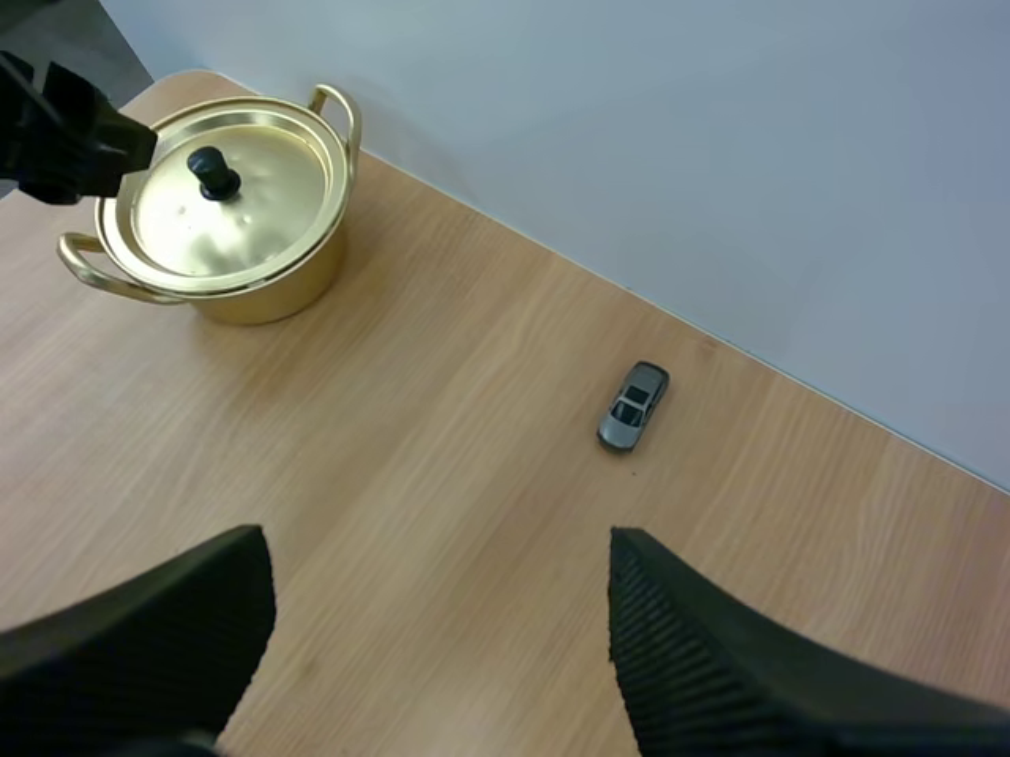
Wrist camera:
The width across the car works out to 25 mm.
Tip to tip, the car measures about 64 mm.
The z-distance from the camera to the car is 398 mm.
